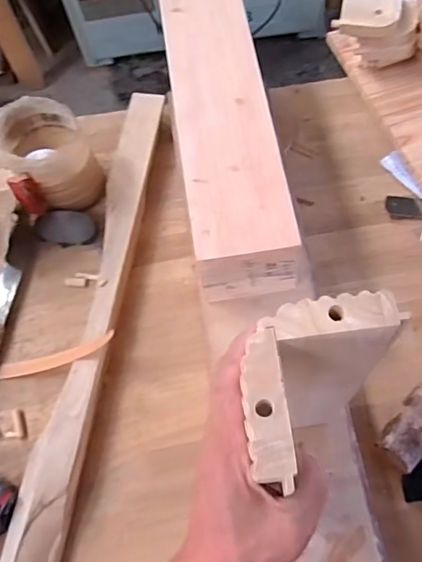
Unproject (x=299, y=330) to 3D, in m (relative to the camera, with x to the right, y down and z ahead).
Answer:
(0.052, 0.028, 0.282)

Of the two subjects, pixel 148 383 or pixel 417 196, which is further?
pixel 417 196

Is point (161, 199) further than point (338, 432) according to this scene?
Yes

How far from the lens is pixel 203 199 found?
603 millimetres

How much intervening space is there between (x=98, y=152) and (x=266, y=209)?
402mm

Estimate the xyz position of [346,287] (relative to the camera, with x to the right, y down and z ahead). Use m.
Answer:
(0.206, 0.010, 0.737)

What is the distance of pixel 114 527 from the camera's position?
63.1 cm

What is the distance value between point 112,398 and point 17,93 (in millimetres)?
1642

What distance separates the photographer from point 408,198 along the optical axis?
0.781m

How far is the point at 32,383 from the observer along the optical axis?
0.708 meters

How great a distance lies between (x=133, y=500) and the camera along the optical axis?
645 mm

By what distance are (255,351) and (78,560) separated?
47.7 cm

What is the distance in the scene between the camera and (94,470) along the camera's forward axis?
2.136 ft

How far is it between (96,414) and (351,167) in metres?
0.548

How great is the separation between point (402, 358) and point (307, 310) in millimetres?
477

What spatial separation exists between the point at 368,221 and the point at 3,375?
0.572 meters

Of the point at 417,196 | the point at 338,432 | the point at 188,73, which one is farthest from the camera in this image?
the point at 417,196

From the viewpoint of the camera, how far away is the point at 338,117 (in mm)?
860

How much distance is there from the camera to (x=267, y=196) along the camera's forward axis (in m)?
0.594

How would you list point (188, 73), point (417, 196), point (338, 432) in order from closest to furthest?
point (338, 432) < point (188, 73) < point (417, 196)

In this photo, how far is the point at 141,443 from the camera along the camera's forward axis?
0.670 meters

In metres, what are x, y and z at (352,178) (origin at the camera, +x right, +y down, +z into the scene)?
(0.237, -0.168, 0.815)

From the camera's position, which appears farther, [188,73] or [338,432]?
[188,73]
